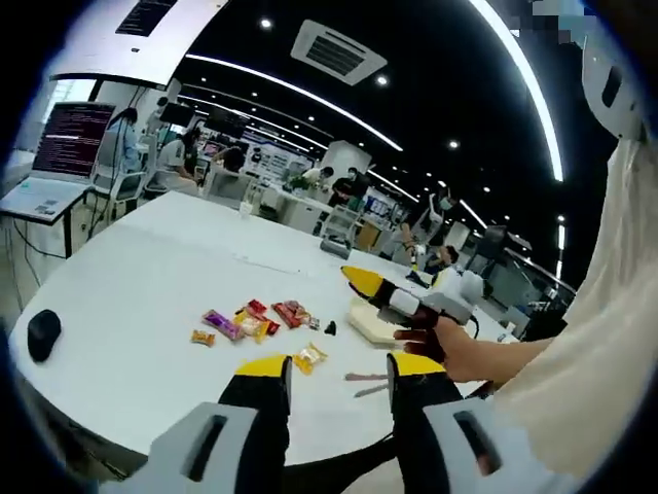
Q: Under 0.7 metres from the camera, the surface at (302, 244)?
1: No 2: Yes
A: 1
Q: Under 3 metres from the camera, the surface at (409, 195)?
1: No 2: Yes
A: 1
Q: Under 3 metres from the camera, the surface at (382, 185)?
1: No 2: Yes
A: 1
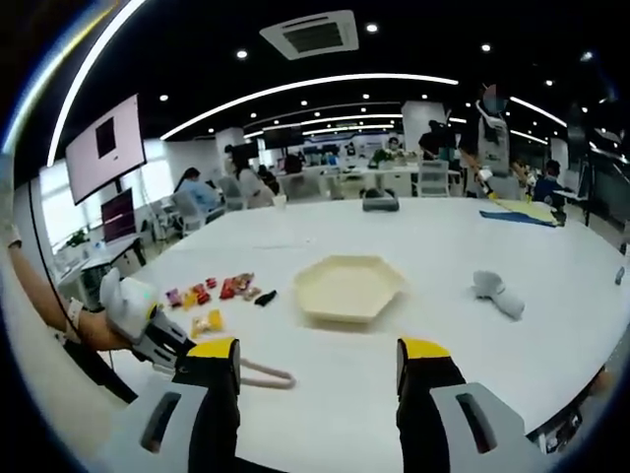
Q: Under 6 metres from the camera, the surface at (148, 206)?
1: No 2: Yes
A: 2
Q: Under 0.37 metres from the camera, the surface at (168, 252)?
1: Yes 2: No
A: 2
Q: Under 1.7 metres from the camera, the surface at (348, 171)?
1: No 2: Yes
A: 1
